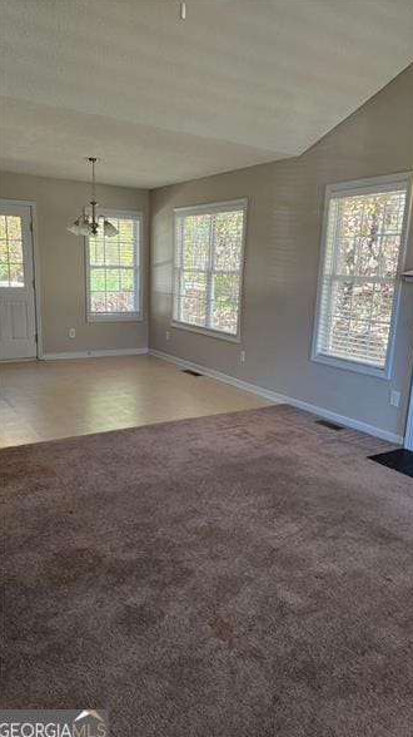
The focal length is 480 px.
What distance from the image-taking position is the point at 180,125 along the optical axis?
3.81 m

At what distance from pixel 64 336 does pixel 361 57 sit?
16.6 feet

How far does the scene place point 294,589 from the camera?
211cm

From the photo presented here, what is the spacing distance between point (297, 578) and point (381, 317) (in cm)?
253

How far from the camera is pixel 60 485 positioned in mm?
2990

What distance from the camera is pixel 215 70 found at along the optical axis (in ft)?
10.8

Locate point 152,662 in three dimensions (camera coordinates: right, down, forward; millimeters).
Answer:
(-192, 1037, 1680)

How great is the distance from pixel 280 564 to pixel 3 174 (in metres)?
5.94

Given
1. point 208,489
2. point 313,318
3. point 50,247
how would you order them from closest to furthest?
point 208,489
point 313,318
point 50,247

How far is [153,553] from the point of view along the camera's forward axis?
2330mm

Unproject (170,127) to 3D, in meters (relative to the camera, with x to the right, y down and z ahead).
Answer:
(-0.28, -1.91, 3.80)

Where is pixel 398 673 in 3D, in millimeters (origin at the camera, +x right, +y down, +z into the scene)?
(677, 1073, 1673)

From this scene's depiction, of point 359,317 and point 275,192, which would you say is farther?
point 275,192

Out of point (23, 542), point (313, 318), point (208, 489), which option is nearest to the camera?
point (23, 542)

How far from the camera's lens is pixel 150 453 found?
3.56 metres

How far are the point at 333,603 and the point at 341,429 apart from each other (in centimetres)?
241

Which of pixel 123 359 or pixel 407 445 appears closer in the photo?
pixel 407 445

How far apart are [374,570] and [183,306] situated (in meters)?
5.01

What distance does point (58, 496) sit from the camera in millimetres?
2851

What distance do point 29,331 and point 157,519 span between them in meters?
4.78

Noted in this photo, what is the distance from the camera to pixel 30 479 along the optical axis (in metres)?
3.06

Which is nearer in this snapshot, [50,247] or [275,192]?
[275,192]

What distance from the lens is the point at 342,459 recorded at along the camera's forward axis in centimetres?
360
